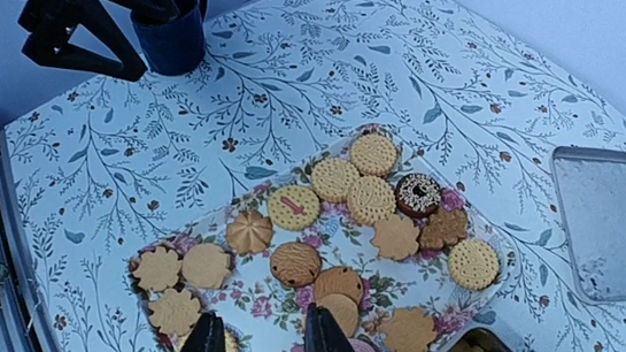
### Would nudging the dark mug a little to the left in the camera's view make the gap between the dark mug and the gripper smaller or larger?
larger

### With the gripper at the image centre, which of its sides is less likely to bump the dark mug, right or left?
right

